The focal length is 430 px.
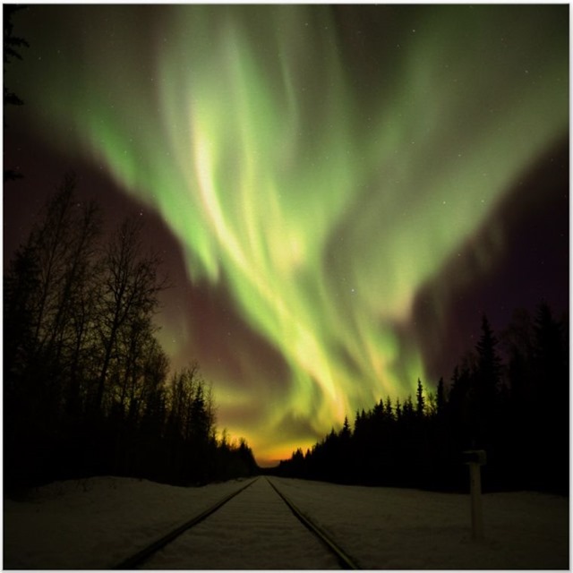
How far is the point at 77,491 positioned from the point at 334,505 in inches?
413

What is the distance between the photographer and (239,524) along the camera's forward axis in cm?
1095

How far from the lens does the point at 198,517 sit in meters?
12.1

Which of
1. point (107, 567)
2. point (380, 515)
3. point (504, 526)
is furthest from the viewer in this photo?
point (380, 515)

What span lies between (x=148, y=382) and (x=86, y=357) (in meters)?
16.7

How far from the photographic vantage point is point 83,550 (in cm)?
693

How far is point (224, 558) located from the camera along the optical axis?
696 centimetres

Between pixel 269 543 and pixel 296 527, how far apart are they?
252 centimetres

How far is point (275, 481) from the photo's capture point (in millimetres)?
69375

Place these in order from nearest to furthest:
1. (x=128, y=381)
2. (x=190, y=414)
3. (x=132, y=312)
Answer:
(x=132, y=312) < (x=128, y=381) < (x=190, y=414)

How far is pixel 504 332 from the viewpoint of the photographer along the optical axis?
139 feet

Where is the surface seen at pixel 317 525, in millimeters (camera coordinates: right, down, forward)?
(791, 6108, 11055)

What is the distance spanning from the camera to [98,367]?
838 inches

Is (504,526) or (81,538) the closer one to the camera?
(81,538)

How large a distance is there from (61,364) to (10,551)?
33.9ft

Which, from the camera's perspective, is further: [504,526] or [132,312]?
[132,312]

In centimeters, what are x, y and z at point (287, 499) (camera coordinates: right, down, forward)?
(7, 1079, 2191)

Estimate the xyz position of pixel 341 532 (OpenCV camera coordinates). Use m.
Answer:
(1.28, 5.70, 10.01)

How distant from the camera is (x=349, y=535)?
31.0 ft

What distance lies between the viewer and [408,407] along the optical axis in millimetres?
64938

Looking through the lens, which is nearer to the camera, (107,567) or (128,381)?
(107,567)

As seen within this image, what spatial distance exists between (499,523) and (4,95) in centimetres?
1691

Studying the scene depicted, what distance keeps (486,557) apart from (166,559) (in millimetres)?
5219
